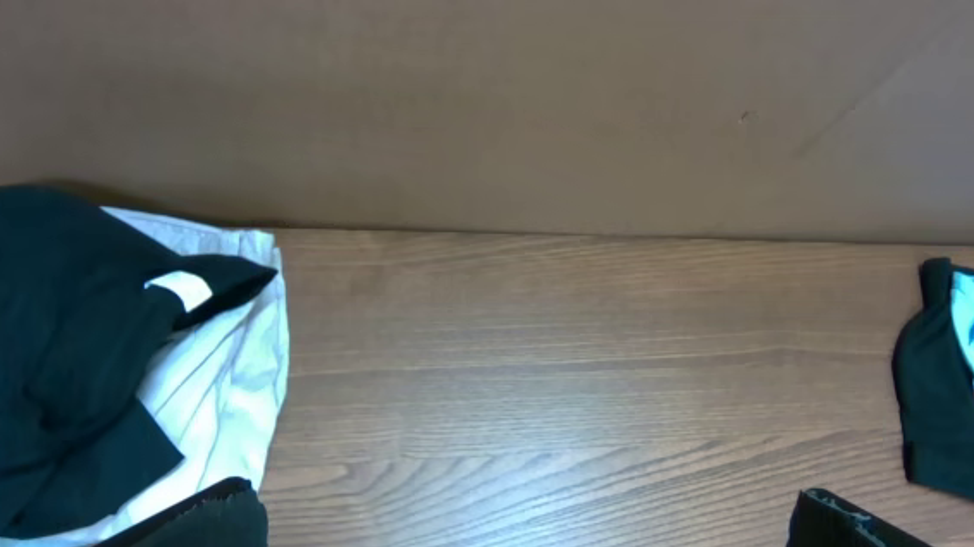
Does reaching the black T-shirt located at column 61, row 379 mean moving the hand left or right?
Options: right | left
left
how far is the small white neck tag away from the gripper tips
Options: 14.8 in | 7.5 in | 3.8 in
14.8 in
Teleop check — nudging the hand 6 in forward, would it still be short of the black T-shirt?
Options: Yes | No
Yes
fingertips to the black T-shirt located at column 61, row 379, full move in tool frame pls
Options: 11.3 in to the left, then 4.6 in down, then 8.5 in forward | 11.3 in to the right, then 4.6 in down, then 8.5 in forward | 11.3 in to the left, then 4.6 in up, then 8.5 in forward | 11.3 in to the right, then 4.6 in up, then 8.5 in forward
11.3 in to the left, then 4.6 in down, then 8.5 in forward
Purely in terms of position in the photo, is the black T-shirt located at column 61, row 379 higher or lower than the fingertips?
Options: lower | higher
higher
